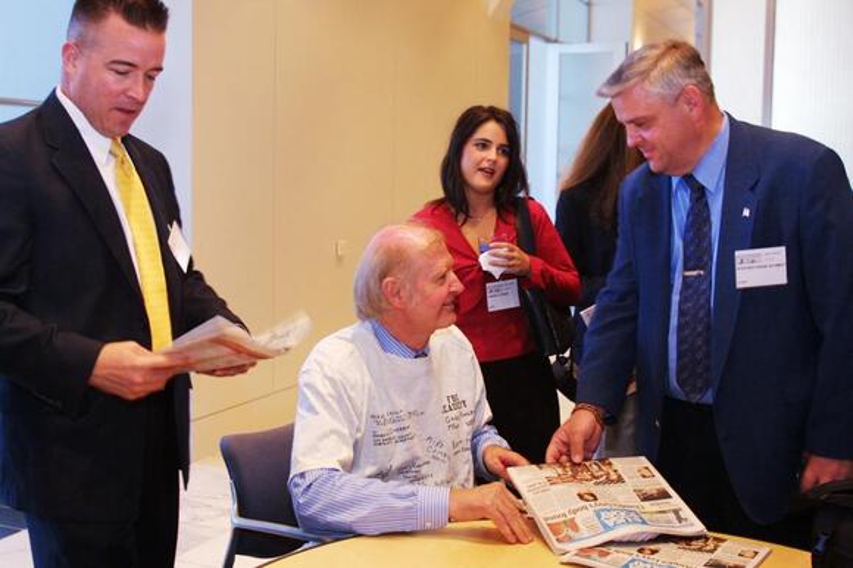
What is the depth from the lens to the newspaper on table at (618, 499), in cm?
185.7
